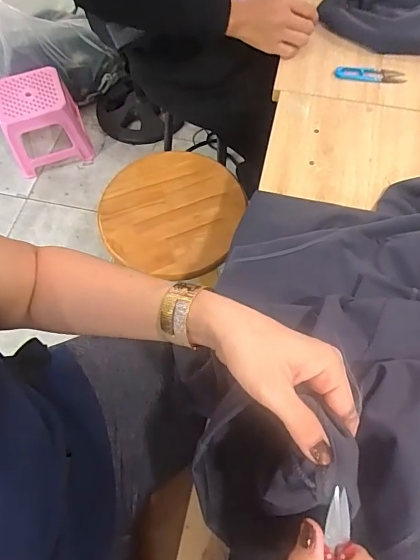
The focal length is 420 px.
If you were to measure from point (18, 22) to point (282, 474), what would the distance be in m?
1.56

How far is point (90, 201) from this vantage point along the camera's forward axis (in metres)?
1.49

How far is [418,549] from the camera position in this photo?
30.6 centimetres

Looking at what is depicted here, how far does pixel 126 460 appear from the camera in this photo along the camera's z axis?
46.9 centimetres

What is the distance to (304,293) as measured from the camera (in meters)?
0.53

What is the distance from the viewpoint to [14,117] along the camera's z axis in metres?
1.33

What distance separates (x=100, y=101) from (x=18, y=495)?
1.61 m

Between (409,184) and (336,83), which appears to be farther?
(336,83)

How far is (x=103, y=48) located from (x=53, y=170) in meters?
0.49

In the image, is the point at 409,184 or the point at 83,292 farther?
the point at 409,184

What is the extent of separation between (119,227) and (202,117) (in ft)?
1.13

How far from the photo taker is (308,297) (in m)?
0.53

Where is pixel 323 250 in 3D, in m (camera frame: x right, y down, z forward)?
(0.149, -0.040, 0.549)

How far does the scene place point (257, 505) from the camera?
0.37m

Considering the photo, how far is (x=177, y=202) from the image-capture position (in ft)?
2.63

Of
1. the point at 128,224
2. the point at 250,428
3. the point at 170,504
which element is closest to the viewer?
the point at 250,428

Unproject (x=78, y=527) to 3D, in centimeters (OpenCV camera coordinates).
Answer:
(-11.6, 21.7, 39.4)

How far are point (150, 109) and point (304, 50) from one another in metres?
1.03

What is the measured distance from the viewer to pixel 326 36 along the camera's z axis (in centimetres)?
73.2

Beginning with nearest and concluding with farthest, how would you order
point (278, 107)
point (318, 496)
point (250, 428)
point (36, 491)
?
point (318, 496), point (36, 491), point (250, 428), point (278, 107)

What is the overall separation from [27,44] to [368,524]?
1.60 m

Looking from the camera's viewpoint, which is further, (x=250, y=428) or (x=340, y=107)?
(x=340, y=107)

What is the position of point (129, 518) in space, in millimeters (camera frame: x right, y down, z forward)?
(-85, 251, 470)
